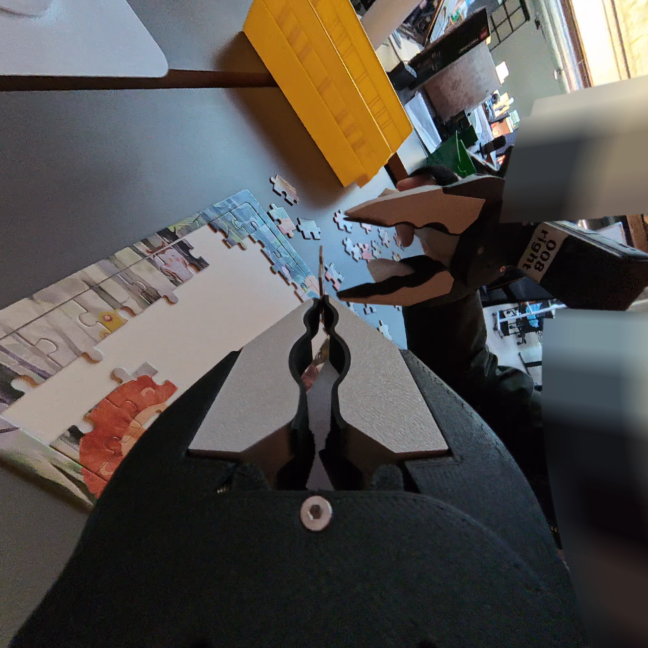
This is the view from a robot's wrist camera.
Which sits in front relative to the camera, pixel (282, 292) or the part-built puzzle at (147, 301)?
the part-built puzzle at (147, 301)
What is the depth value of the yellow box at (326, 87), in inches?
15.9 in
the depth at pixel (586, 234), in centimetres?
18.3 cm
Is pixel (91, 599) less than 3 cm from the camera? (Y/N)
N
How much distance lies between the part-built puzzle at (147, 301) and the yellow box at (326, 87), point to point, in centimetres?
40.8 cm
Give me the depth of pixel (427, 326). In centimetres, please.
42.0 cm
